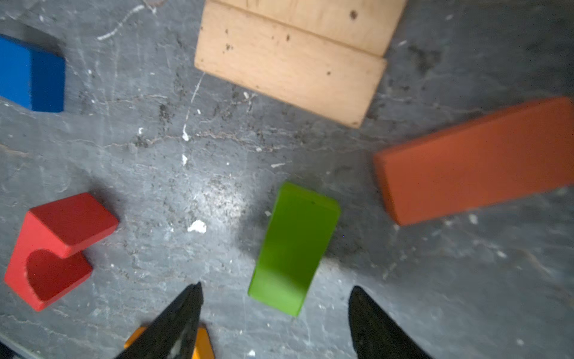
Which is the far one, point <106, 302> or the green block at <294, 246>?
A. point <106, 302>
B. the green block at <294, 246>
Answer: A
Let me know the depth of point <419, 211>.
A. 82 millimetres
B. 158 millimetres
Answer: A
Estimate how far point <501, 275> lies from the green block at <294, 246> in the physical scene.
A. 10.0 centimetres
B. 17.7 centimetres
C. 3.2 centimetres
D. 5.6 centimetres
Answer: A
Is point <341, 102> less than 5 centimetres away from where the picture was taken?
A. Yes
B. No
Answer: B
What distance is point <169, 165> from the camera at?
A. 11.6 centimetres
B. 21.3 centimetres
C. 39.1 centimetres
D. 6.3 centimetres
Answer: A
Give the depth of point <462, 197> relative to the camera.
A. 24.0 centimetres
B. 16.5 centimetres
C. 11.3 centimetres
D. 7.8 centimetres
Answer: D
